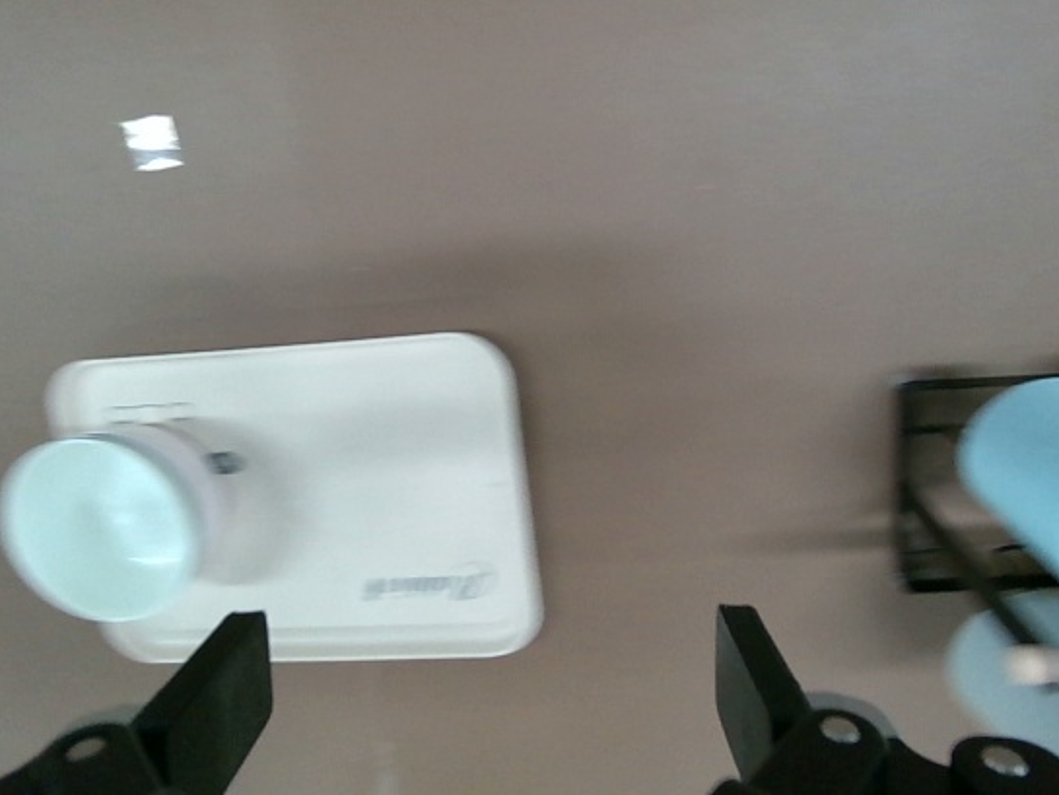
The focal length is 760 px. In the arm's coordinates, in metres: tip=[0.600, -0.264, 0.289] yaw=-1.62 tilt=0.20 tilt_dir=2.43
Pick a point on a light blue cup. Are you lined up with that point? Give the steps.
Light blue cup: pixel (1058, 455)
Where the gripper would land: (586, 322)
Gap right in the picture ≈ 0.210 m
Gap up in the picture ≈ -0.032 m
Picture right, in the arm's axes = (cos(yaw), sin(yaw)) = (cos(-1.62), sin(-1.62)) = (-0.049, -0.999)
Picture up, in the arm's axes = (-sin(yaw), cos(yaw)) = (0.999, -0.049)
Move = gap right × picture right + gap up × picture up = 0.210 × (-0.049, -0.999) + (-0.032) × (0.999, -0.049) = (-0.042, -0.208) m
Target = tip + move = (0.600, -0.264) + (-0.042, -0.208) = (0.558, -0.472) m
Distance to move = √((-0.042)² + (-0.208)²) = 0.212 m
Lined up (within 0.02 m)? 0.212 ≥ 0.02, so no
